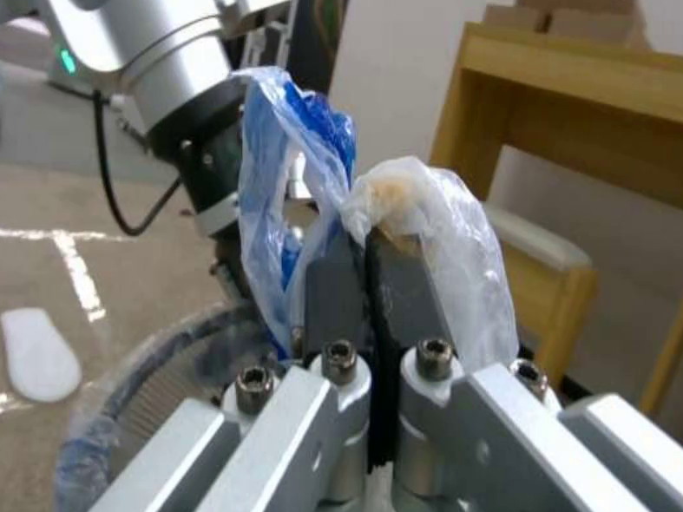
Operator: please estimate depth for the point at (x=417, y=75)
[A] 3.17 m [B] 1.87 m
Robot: B
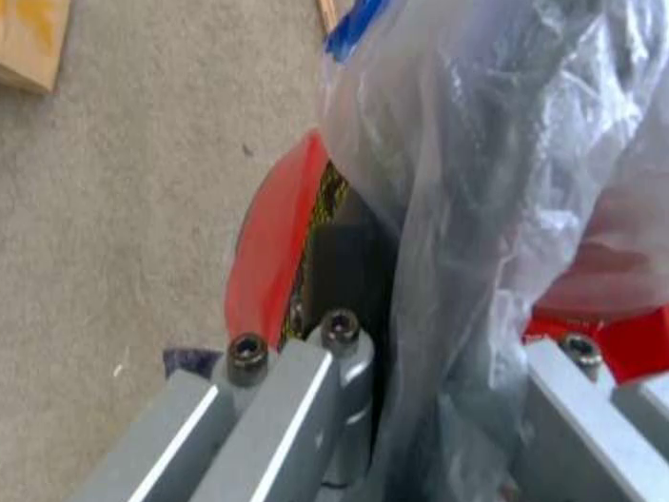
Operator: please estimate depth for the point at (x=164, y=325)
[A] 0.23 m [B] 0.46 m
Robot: B
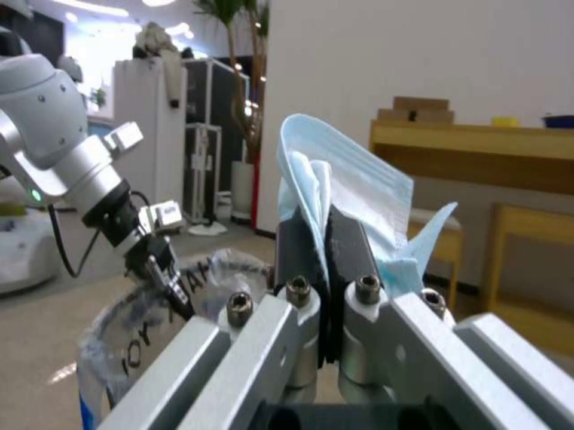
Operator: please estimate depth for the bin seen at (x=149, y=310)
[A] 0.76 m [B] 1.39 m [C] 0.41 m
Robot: C
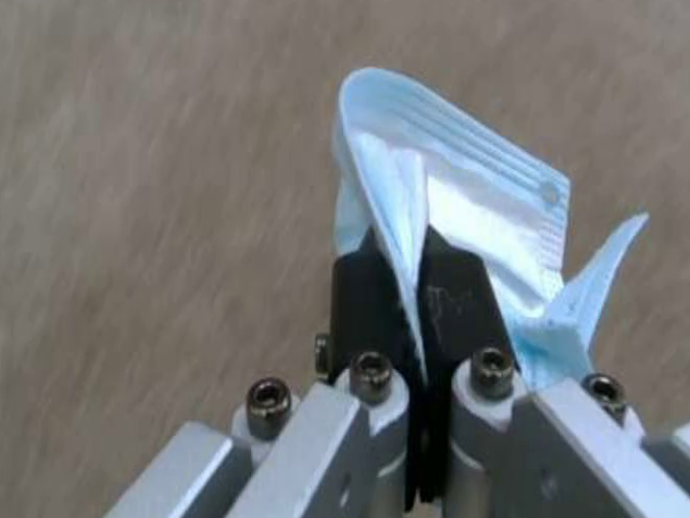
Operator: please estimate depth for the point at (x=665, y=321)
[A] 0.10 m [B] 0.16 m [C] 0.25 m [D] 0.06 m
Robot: C
